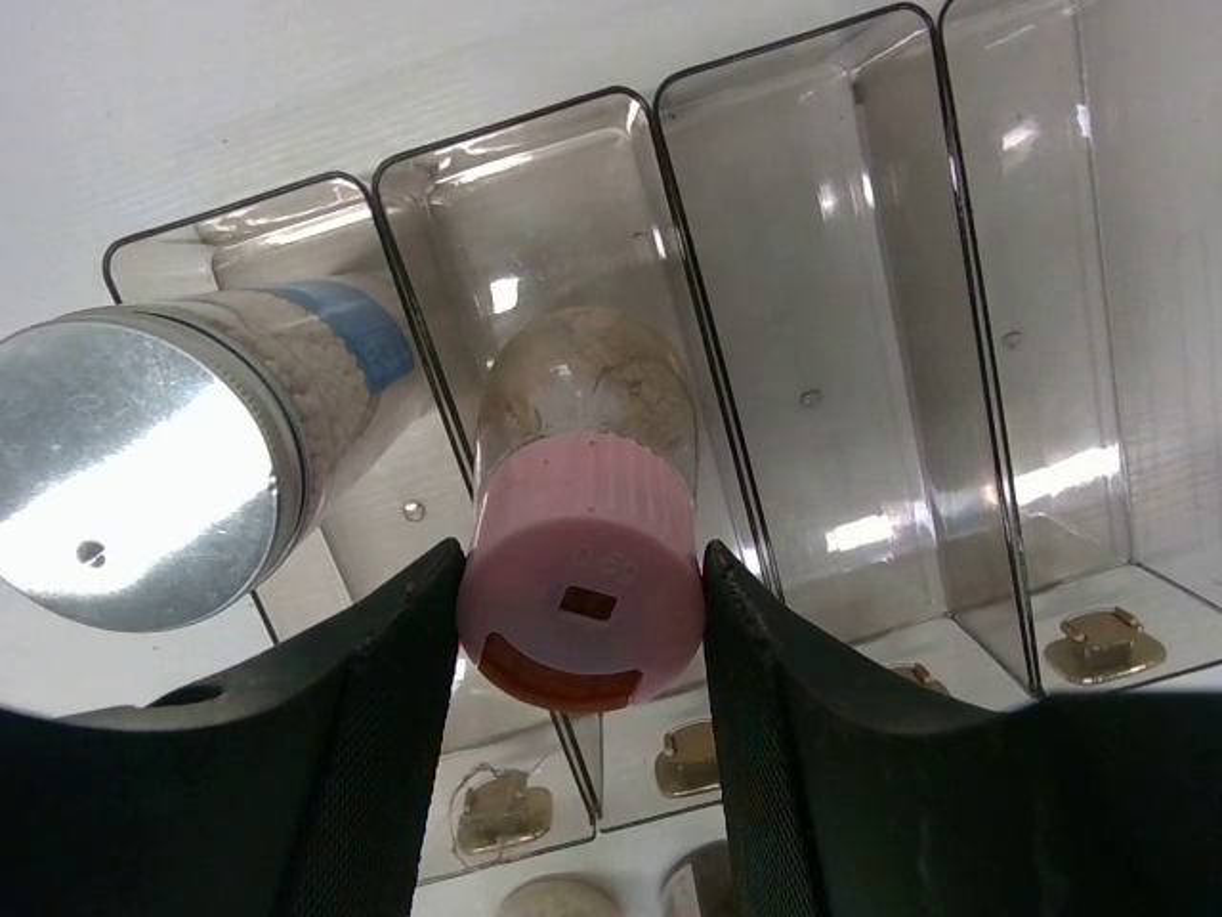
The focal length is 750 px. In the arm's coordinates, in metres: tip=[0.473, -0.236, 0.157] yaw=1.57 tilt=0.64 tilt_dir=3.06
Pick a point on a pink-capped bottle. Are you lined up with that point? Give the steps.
Pink-capped bottle: pixel (579, 600)
Going straight down, the gripper lands at: (580, 549)
Offset right in the picture ≈ 0.000 m
Offset up in the picture ≈ -0.004 m
Picture right, in the arm's axes = (cos(yaw), sin(yaw)) = (cos(1.57), sin(1.57)) = (0.001, 1.000)
Picture up, in the arm's axes = (-sin(yaw), cos(yaw)) = (-1.000, 0.001)
Move = offset right × picture right + offset up × picture up = 0.000 × (0.001, 1.000) + (-0.004) × (-1.000, 0.001) = (0.004, 0.000) m
Target = tip + move = (0.473, -0.236) + (0.004, 0.000) = (0.477, -0.236) m
Distance to move = √(0.004² + 0.000²) = 0.004 m
Lined up (within 0.02 m)? 0.004 < 0.02, so yes
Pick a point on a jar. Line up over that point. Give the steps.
Jar: pixel (180, 438)
Going straight down, the gripper lands at: (580, 549)
Offset right in the picture ≈ -0.068 m
Offset up in the picture ≈ 0.025 m
Picture right, in the arm's axes = (cos(yaw), sin(yaw)) = (cos(1.57), sin(1.57)) = (0.001, 1.000)
Picture up, in the arm's axes = (-sin(yaw), cos(yaw)) = (-1.000, 0.001)
Move = offset right × picture right + offset up × picture up = -0.068 × (0.001, 1.000) + 0.025 × (-1.000, 0.001) = (-0.025, -0.068) m
Target = tip + move = (0.473, -0.236) + (-0.025, -0.068) = (0.448, -0.304) m
Distance to move = √((-0.025)² + (-0.068)²) = 0.072 m
Lined up already (within 0.02 m)? 0.072 ≥ 0.02, so no
